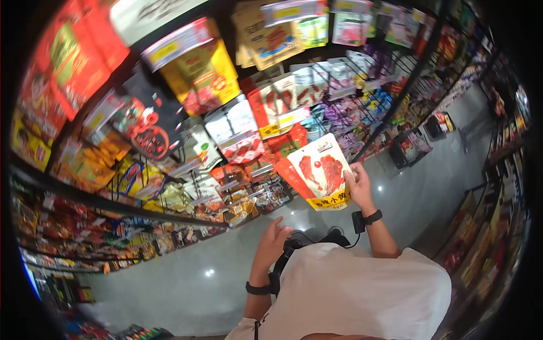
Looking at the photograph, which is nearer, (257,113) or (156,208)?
(257,113)

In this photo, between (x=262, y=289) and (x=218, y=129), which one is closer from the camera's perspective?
(x=262, y=289)

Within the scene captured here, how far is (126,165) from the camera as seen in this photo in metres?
0.522

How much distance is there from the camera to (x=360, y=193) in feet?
1.430

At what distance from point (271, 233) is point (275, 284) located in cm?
15.0

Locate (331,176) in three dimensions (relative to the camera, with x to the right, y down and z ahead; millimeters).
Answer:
(170, 19, 477)

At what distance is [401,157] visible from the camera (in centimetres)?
128.6

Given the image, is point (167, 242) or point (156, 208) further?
point (167, 242)

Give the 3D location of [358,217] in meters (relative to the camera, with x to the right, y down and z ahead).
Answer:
(0.260, 0.143, 0.459)

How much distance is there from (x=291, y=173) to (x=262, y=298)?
362 mm

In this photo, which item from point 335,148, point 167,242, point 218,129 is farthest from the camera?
point 167,242

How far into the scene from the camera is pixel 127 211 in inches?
48.20

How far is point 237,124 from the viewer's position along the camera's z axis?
556mm

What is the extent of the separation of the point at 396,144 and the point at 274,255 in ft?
5.053

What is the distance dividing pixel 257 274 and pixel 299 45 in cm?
61.1

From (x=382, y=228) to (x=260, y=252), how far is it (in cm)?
34.4

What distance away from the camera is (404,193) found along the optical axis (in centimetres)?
131.2

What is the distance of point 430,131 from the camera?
4.253 feet

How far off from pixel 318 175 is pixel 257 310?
1.376 feet

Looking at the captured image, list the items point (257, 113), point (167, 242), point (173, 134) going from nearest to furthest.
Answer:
1. point (173, 134)
2. point (257, 113)
3. point (167, 242)

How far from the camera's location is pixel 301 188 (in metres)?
0.539

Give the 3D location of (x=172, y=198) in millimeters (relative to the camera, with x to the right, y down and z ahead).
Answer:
(-502, 146, 767)

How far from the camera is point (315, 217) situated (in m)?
1.457
